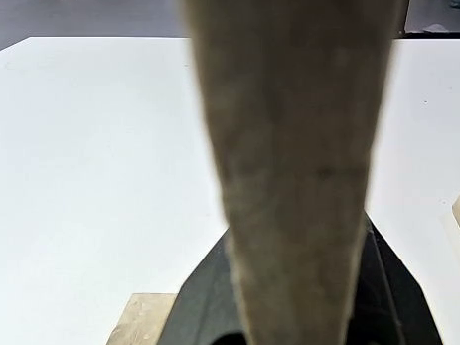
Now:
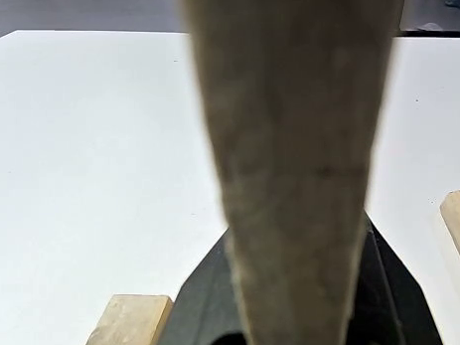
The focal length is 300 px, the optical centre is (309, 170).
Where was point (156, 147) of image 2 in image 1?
[169, 150]
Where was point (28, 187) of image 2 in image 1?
[46, 189]
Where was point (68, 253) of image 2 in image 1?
[86, 253]
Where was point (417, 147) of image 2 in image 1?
[427, 148]
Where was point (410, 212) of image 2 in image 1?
[422, 212]
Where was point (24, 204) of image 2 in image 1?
[42, 206]
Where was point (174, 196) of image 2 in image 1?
[188, 197]
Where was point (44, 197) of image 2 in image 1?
[61, 199]
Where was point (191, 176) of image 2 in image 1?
[204, 178]
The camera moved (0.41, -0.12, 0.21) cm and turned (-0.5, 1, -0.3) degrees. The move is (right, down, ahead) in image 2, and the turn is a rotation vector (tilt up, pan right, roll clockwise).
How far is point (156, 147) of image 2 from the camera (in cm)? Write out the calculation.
Match in image 1: (169, 150)
Lens distortion: small
Without the rotation = (169, 150) rotated by (0.5, -1, 0.3) degrees = (163, 146)
Disparity in x = 163 - 156 = 7 px, too small to triangulate
Estimated depth ≈ 24.0 cm
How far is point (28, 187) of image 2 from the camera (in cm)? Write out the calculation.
Match in image 1: (46, 189)
Lens distortion: small
Without the rotation = (46, 189) rotated by (0.5, -1, 0.3) degrees = (37, 185)
Disparity in x = 37 - 28 = 9 px, too small to triangulate
Estimated depth ≈ 20.2 cm
